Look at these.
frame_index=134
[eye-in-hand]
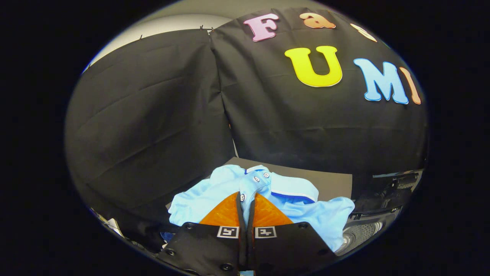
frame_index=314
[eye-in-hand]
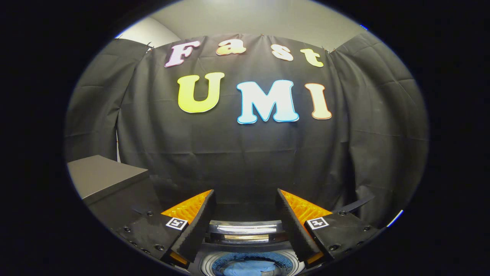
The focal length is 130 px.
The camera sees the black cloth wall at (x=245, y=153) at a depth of 71.7 centimetres.
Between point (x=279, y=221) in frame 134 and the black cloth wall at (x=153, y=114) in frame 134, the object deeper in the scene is the black cloth wall at (x=153, y=114) in frame 134.
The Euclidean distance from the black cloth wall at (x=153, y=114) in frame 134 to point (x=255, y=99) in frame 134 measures 61.0 centimetres.
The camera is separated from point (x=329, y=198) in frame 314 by 74.6 centimetres.
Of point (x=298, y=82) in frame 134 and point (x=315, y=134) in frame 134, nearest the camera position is point (x=298, y=82) in frame 134.
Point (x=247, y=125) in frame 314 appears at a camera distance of 71.1 centimetres.
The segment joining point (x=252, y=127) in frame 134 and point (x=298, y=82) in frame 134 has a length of 44.7 centimetres.
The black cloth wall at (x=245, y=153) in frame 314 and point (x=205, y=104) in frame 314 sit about 42.0 centimetres from each other.
